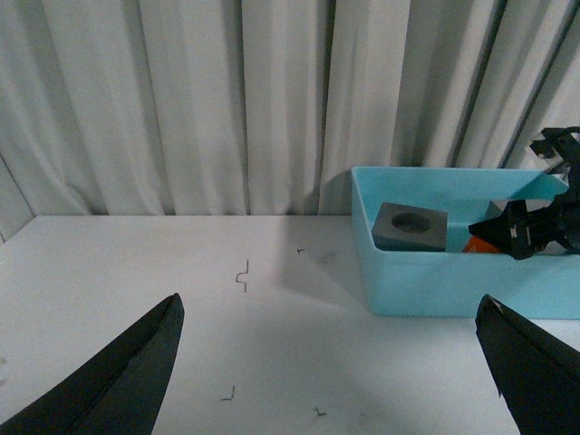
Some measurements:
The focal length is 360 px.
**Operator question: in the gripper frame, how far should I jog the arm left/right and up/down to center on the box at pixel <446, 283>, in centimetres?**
right by 16.8 cm, down by 19.2 cm

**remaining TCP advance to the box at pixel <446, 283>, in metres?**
~0.240 m

